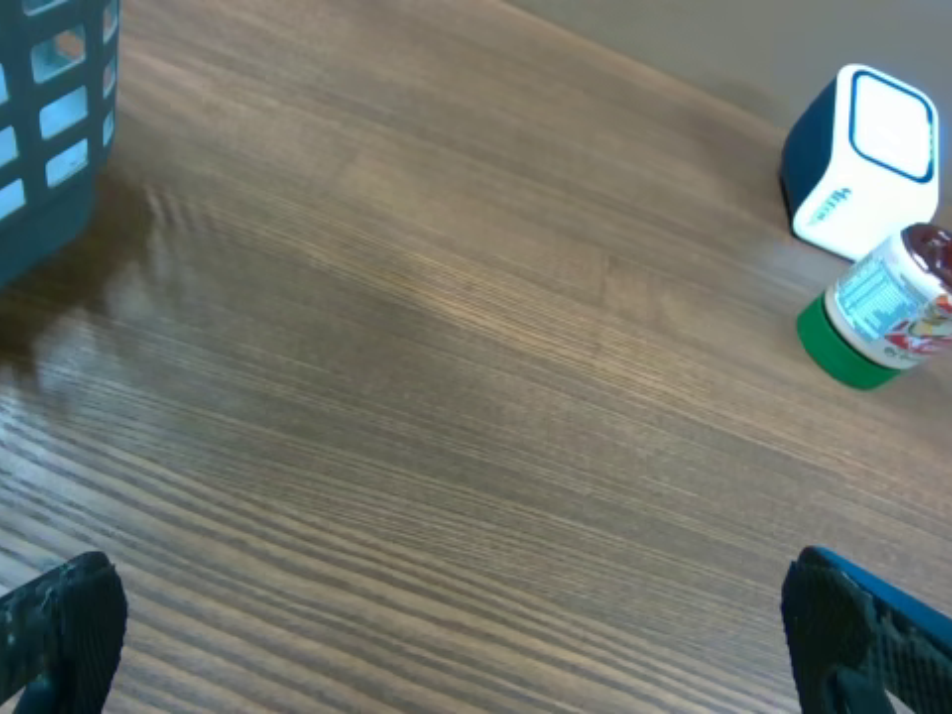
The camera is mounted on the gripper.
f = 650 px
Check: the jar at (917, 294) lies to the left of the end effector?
no
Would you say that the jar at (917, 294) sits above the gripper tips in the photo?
Yes.
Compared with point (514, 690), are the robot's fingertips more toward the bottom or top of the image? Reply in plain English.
The robot's fingertips are nearer the top of the image than point (514, 690).
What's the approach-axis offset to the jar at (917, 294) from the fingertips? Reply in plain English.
The gripper's remaining advance to be level with the jar at (917, 294) is 25.9 cm.
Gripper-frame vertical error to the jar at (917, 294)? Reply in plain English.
The TCP, moving up or down in the gripper's frame to center on the jar at (917, 294), needs to go 5.0 cm down.
